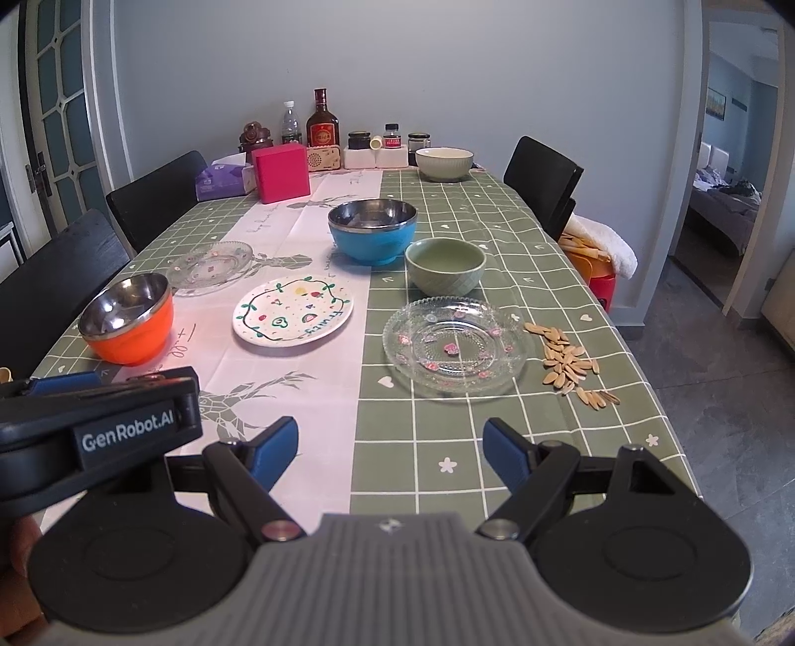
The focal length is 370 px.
> How far from the camera would you say the pink box at x=282, y=169 is? Roughly is fine.
75 cm.
> How wide should I open the fingers to get around the blue bowl at x=373, y=232? Roughly is fine.
11 cm.
> Give an estimate of the distance between the pink box at x=282, y=169 and the blue bowl at x=373, y=232. Roughly is fine.
43 cm.
> I'd like to know which is nearer the camera: the small green bowl at x=451, y=261 or the white bowl at x=442, y=164.
The small green bowl.
